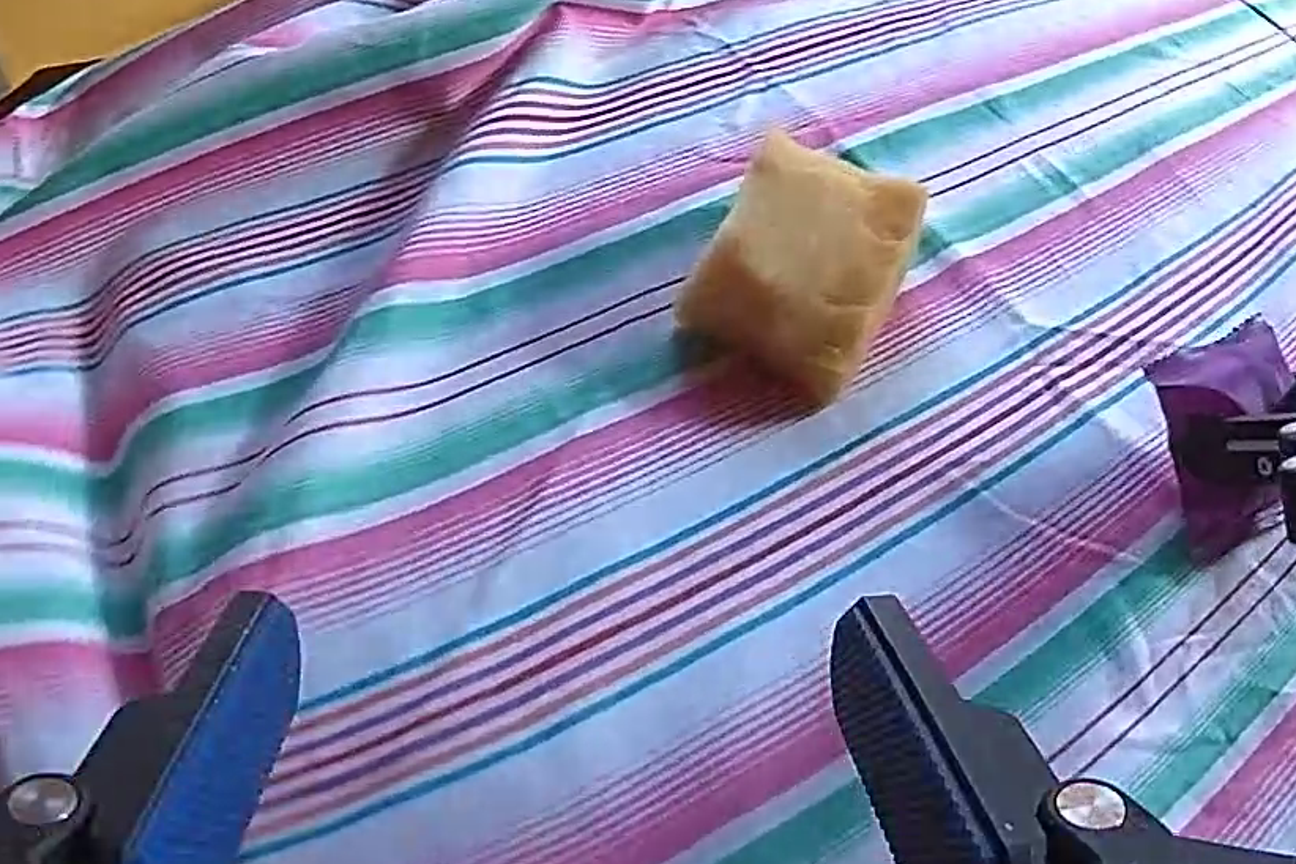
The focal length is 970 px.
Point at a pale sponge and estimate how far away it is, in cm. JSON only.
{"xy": [808, 253], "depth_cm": 27.4}
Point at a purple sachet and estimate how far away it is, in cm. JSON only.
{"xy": [1238, 374], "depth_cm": 22.6}
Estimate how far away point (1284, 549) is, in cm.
22.9
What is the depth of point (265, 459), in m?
0.255
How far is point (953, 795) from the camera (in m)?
0.077
